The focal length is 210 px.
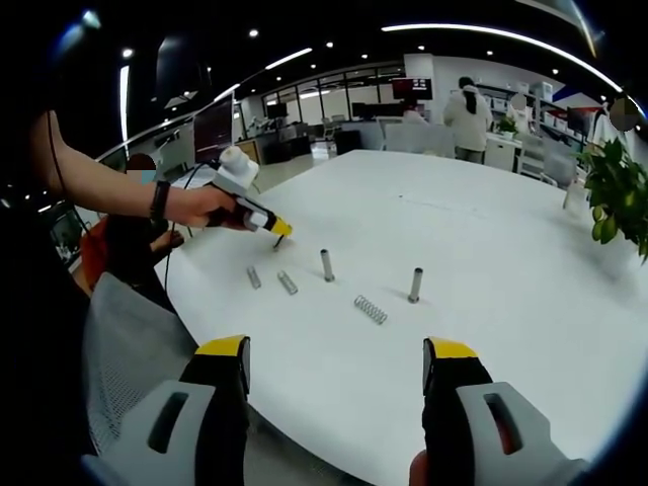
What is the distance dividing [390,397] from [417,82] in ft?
12.002

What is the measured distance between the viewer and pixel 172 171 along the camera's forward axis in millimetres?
4493

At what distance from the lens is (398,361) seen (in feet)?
0.727

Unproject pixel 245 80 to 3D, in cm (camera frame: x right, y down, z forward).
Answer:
(-245.9, -474.2, 434.0)

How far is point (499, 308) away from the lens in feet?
0.795

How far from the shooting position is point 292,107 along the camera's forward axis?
5372mm

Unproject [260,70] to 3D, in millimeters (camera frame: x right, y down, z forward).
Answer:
(-1927, -4779, 4068)

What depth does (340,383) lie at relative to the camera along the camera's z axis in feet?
0.691

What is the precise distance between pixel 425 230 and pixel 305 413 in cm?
40.5

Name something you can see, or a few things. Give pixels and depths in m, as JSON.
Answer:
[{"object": "springs", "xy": [370, 309], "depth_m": 0.287}]

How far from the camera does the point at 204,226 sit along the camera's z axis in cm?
32.3

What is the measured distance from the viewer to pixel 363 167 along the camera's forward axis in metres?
0.864

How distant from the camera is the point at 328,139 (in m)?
5.342

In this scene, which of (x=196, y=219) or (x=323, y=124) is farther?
(x=323, y=124)

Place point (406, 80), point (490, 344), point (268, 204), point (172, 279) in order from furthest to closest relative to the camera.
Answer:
point (406, 80)
point (268, 204)
point (172, 279)
point (490, 344)

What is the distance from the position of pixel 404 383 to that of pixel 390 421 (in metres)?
0.049

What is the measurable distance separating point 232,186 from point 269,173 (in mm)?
4266

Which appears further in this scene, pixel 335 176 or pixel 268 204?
pixel 335 176
